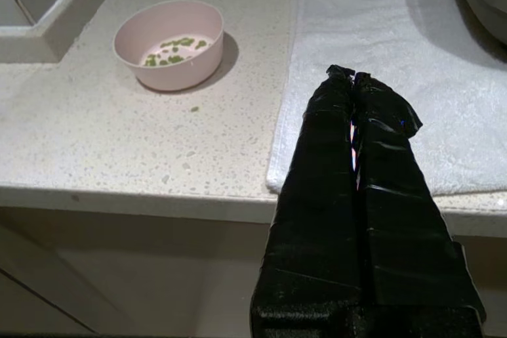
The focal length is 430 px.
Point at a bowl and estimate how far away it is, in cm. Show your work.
Pixel: (168, 39)
Edges: (113, 45), (222, 45)
Size in pixels = 222 - 113 = 109 px
Physical size: about 12.0 cm
Depth = focal length * physical size / size in pixels = 430 * 12.0 / 109 = 47.3 cm
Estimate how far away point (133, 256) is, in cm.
52.8
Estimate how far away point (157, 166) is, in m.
0.400
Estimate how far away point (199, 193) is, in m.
0.375
